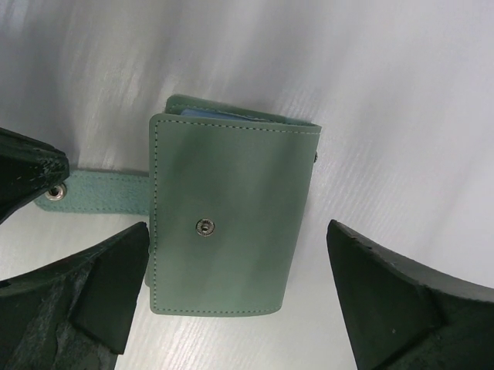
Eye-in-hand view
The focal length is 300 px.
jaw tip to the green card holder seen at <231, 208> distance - 1.2 cm.
